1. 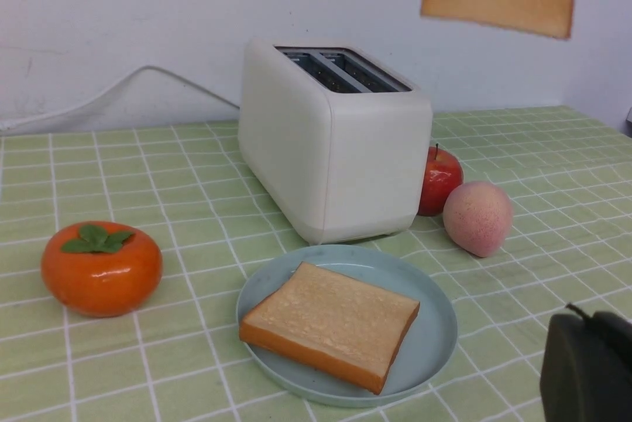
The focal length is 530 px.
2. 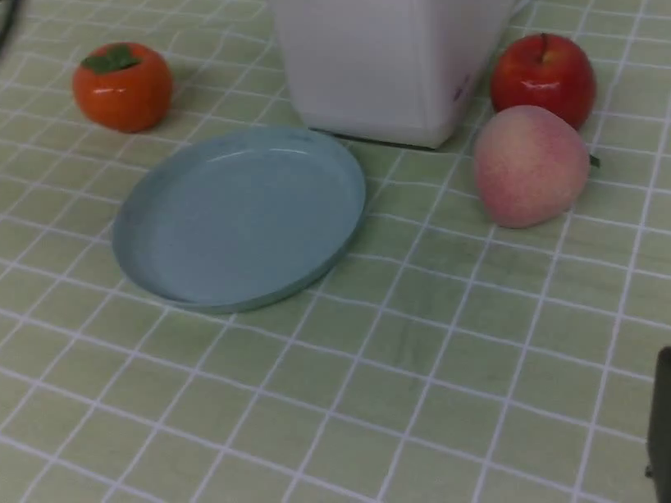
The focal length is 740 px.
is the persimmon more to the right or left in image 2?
Left

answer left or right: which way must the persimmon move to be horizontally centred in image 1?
Right

